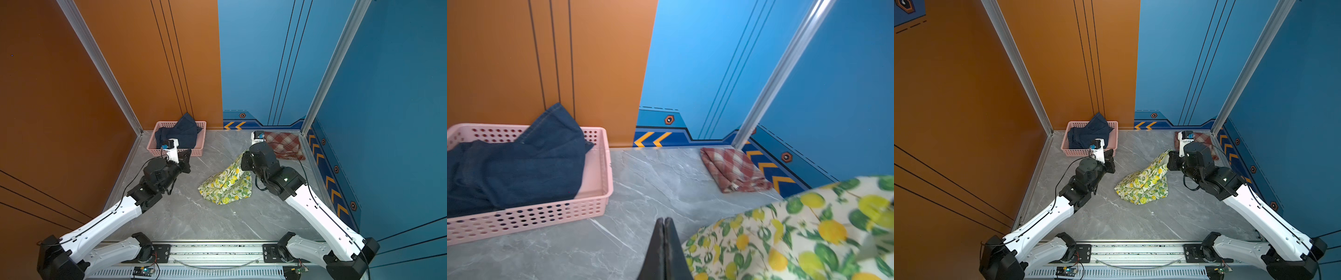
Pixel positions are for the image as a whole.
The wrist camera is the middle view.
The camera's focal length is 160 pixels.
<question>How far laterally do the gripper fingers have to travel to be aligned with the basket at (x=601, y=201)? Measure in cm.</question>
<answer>left 13.6 centimeters</answer>
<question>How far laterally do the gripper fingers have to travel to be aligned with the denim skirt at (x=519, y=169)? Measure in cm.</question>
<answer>left 32.6 centimeters</answer>
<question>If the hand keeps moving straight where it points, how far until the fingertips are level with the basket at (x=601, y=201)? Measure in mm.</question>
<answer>191 millimeters</answer>
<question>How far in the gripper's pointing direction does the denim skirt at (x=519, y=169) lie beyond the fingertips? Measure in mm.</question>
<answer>230 millimeters</answer>
